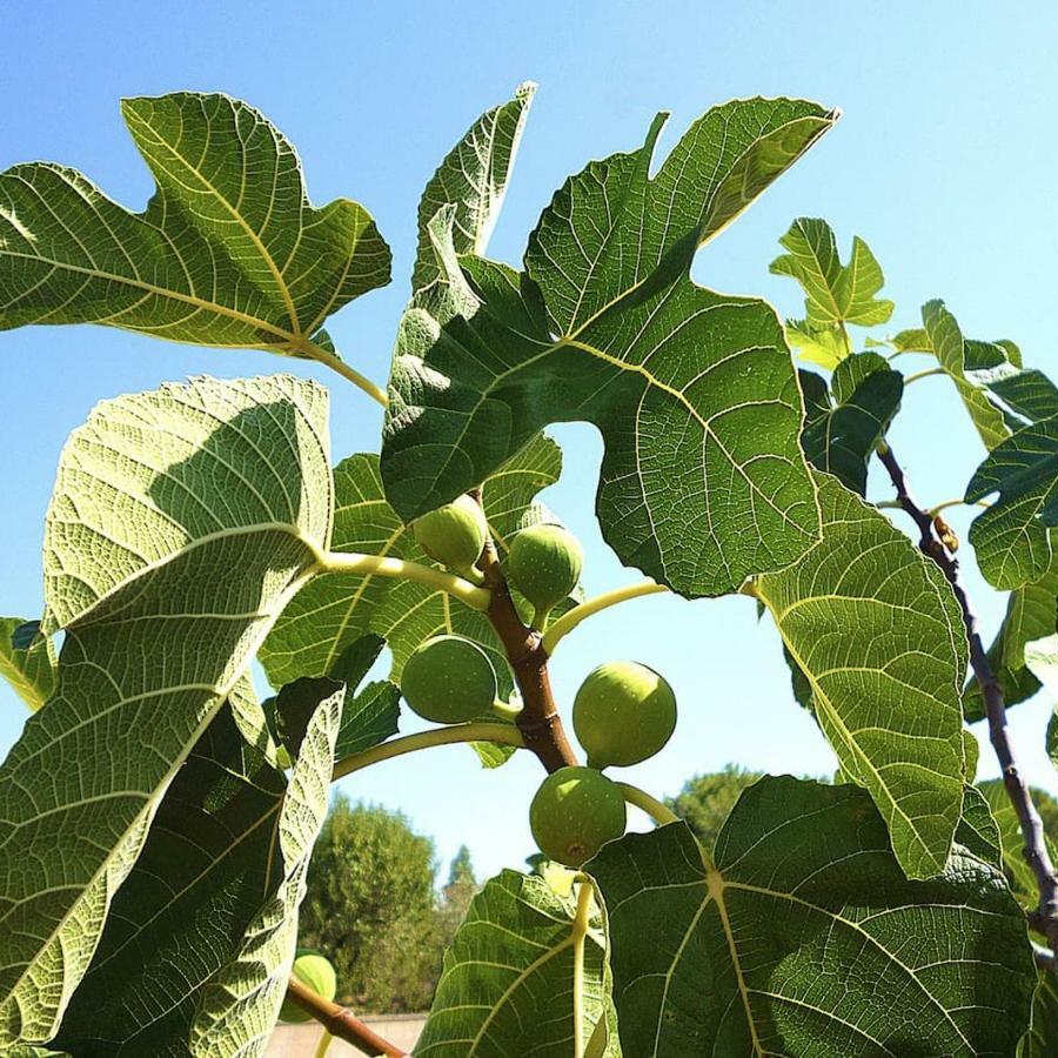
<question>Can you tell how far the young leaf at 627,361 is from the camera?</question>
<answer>0.473 meters.</answer>
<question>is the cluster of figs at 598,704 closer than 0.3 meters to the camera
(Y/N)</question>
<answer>N.</answer>
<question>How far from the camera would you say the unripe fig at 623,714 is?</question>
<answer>0.536 meters.</answer>
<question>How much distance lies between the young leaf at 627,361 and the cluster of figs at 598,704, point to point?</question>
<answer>0.123 meters.</answer>
